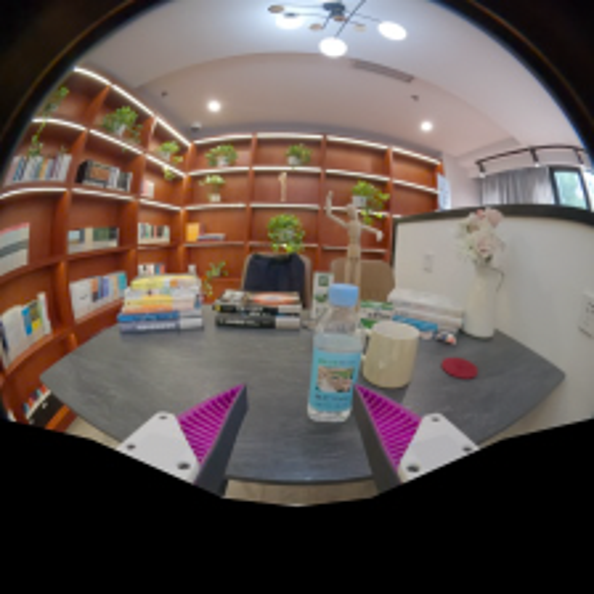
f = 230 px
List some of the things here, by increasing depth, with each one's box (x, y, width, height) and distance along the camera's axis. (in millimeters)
clear plastic water bottle: [308, 284, 55, 138], 233 mm
beige mug: [363, 321, 56, 66], 320 mm
red coaster: [443, 358, 34, 21], 362 mm
white flower vase: [461, 265, 40, 74], 497 mm
book: [119, 318, 85, 16], 506 mm
book: [215, 313, 87, 16], 553 mm
wooden mannequin figure: [326, 191, 56, 103], 569 mm
chair: [241, 252, 72, 58], 1183 mm
chair: [331, 257, 64, 45], 1246 mm
green potted plant: [207, 146, 32, 21], 2178 mm
green potted plant: [286, 143, 24, 24], 2181 mm
green potted plant: [353, 180, 37, 45], 2240 mm
green potted plant: [199, 175, 26, 27], 2274 mm
green potted plant: [268, 215, 37, 37], 2358 mm
green potted plant: [204, 260, 24, 37], 2596 mm

